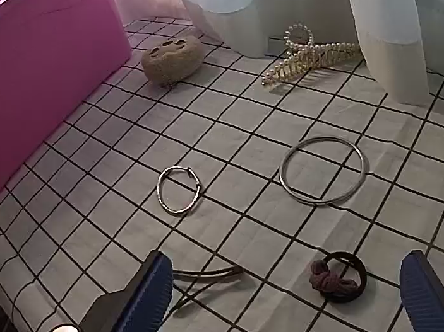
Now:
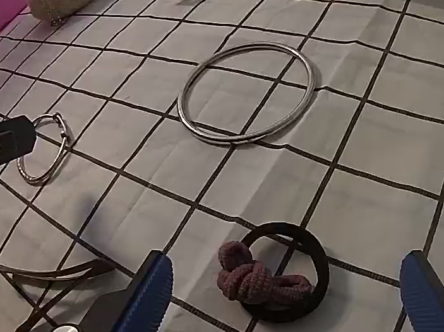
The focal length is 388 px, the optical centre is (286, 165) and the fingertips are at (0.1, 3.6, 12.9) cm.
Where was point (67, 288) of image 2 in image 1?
[210, 283]
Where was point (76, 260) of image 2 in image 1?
[216, 266]
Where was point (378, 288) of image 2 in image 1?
[391, 290]
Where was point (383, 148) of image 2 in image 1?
[402, 214]
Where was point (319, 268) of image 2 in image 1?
[362, 277]
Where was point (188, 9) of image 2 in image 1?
[278, 98]
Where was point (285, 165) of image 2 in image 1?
[346, 220]
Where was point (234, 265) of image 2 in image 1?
[319, 272]
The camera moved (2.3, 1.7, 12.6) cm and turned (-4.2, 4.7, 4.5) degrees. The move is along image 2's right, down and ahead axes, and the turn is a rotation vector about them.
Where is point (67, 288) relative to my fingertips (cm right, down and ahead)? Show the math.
In image 1: (210, 283)
Lens distortion: too large to triangulate
Depth ≈ 13.8 cm
Right of the camera ≈ -9.2 cm
Down from the camera ≈ 5.2 cm
From the fingertips = (right, down, depth) − fingertips = (-9.2, 5.2, 13.8) − (0.1, 3.6, 12.9) = (-9.3, 1.6, 0.9) cm
Between the fingers? no
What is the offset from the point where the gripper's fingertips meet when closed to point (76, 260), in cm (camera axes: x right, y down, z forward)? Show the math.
In image 1: (216, 266)
Lens distortion: too large to triangulate
Depth ≈ 14.9 cm
Right of the camera ≈ -9.2 cm
Down from the camera ≈ 4.2 cm
From the fingertips = (right, down, depth) − fingertips = (-9.2, 4.2, 14.9) − (0.1, 3.6, 12.9) = (-9.3, 0.6, 2.0) cm
Between the fingers? no
